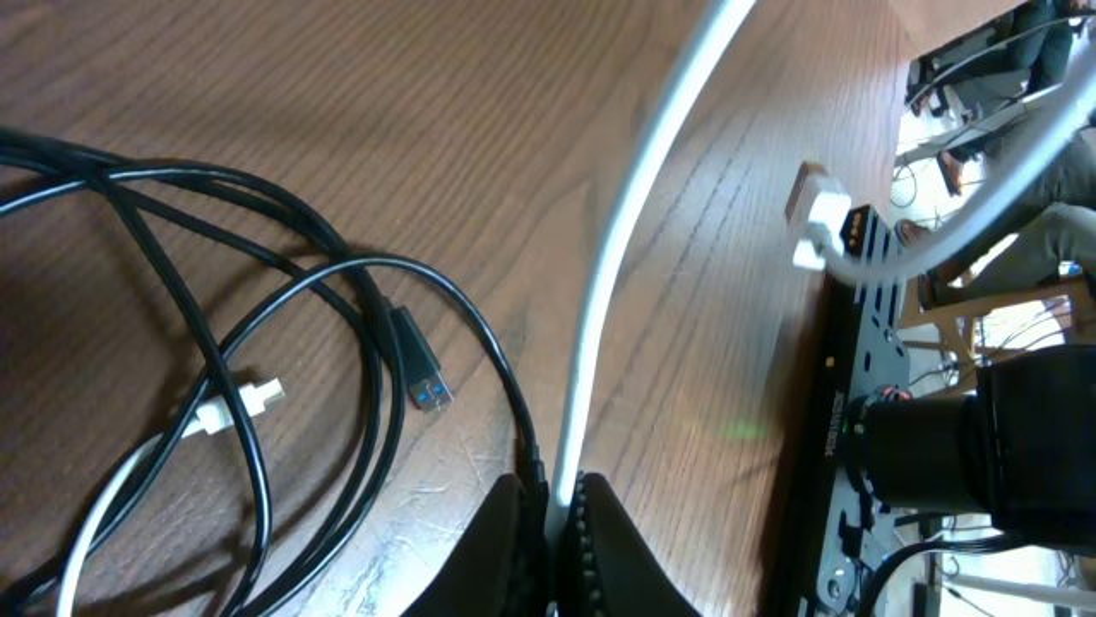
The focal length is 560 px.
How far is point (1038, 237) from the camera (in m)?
1.50
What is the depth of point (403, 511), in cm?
19.7
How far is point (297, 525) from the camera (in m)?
0.18
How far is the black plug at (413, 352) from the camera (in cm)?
20.7
